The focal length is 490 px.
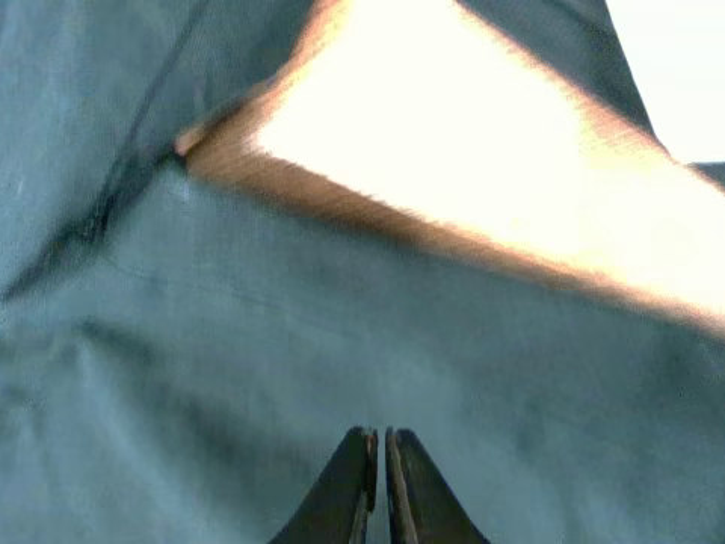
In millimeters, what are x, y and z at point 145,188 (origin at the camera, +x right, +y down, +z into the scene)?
(-67, -26, 154)

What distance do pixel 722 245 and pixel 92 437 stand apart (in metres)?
0.207

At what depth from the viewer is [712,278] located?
0.311ft

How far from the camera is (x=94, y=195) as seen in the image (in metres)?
0.162

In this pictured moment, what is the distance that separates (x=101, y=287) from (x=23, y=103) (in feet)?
0.216

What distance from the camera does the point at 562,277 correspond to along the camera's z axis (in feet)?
0.354

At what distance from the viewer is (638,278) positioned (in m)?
0.101

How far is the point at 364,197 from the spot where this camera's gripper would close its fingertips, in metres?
0.060

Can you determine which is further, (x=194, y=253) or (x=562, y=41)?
(x=194, y=253)

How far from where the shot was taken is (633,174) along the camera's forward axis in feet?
0.314

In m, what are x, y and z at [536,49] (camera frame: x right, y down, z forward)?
(0.035, -0.045, 0.097)

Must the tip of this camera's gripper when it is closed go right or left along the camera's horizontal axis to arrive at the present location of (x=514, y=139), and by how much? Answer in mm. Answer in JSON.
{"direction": "right", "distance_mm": 29}

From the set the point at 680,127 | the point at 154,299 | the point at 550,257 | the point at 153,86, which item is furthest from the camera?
the point at 154,299

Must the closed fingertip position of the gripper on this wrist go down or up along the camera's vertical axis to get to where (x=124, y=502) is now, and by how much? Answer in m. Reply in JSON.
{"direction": "down", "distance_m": 0.051}

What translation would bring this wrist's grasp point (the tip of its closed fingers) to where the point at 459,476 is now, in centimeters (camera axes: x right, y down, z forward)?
(2.3, 2.1, 3.7)

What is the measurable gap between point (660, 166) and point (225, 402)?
0.139 metres

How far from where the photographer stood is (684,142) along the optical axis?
84mm

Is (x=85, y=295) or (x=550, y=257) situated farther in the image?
(x=85, y=295)

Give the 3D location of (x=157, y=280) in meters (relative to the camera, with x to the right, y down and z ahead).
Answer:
(-0.067, 0.003, 0.163)

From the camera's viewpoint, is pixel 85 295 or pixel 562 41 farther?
pixel 85 295

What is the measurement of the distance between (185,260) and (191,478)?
0.246 ft

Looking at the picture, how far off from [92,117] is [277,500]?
13.3cm

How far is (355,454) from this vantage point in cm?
7.9

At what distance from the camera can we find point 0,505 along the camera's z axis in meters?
0.220

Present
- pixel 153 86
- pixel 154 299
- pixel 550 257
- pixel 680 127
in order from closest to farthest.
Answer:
pixel 680 127, pixel 550 257, pixel 153 86, pixel 154 299

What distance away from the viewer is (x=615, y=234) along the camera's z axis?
0.100 metres
